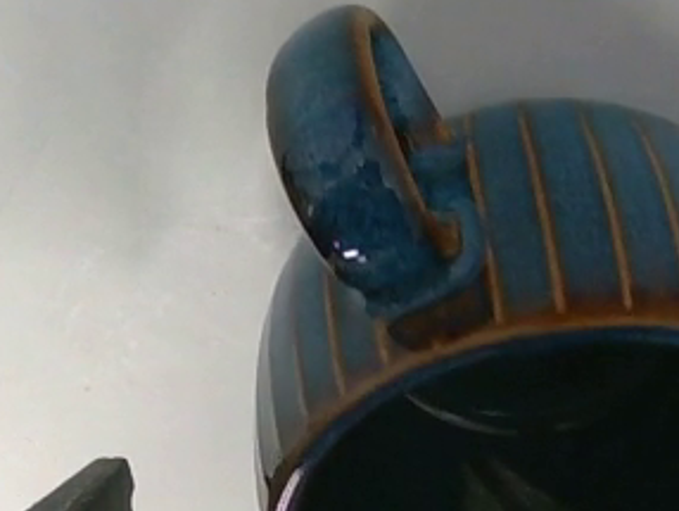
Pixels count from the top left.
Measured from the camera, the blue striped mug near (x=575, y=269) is 10.4 cm away.
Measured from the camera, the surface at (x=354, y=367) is 10.8 cm away.
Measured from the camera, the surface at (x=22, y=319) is 18.1 cm away.
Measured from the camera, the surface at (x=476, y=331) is 10.2 cm away.
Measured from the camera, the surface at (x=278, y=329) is 12.8 cm away.
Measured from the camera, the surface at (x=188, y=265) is 17.2 cm away.
